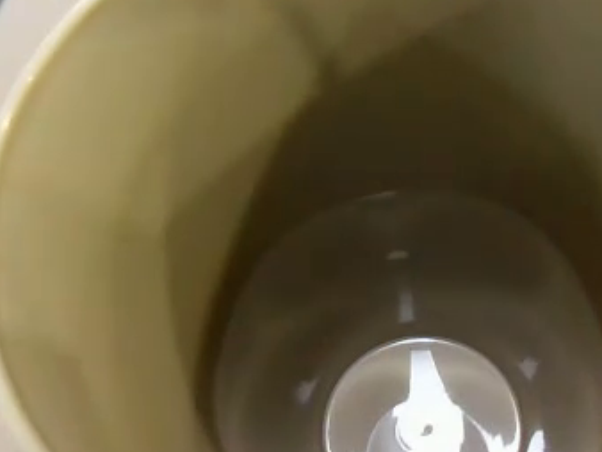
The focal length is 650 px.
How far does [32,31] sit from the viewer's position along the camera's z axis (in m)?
0.400

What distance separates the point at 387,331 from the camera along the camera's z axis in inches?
6.34

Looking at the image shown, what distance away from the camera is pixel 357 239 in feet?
0.534

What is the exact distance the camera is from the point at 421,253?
0.160m

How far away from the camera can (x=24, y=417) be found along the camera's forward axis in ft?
0.253
